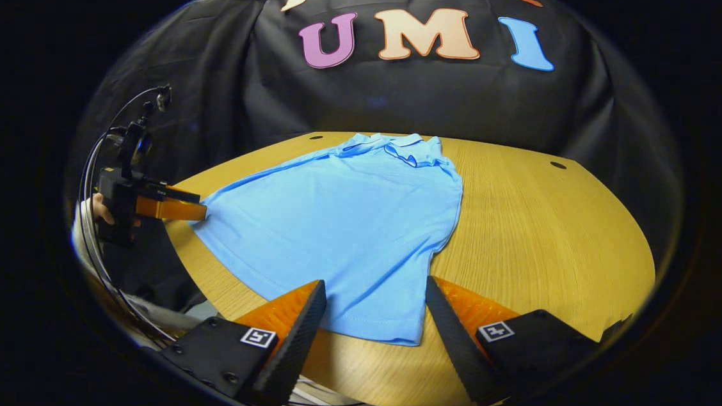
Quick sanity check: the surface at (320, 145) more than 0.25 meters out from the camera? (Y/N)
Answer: Y
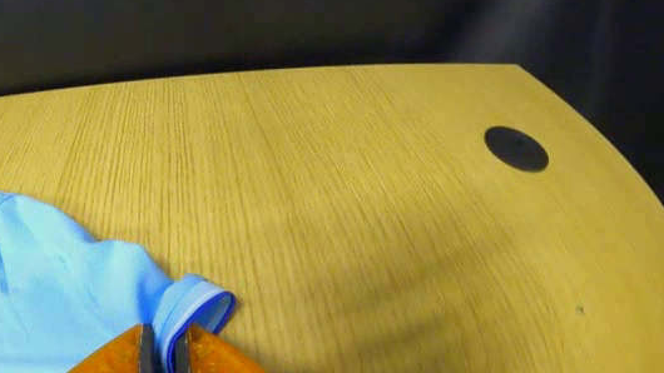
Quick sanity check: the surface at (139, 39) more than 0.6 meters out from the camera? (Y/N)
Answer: N
